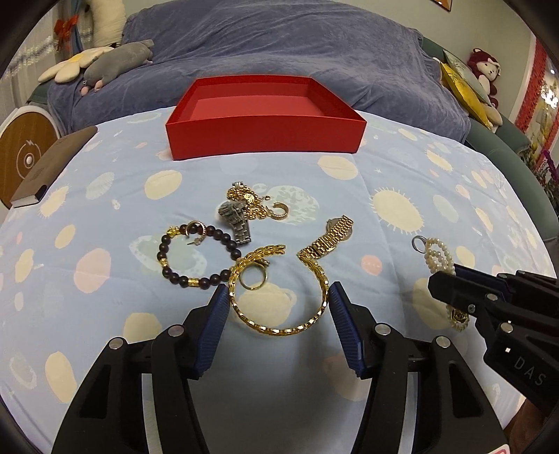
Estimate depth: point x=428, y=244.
Maybe 130 millimetres.
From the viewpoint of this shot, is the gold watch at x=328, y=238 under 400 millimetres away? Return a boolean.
True
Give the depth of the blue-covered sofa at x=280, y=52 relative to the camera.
About 790 millimetres from the camera.
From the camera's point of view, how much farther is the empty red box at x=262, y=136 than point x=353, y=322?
Around 146 millimetres, I think.
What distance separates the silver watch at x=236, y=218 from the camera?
About 170 millimetres.
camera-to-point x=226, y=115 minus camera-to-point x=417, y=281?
Looks like 149 millimetres.
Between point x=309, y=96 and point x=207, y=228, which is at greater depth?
Point x=309, y=96, by depth.
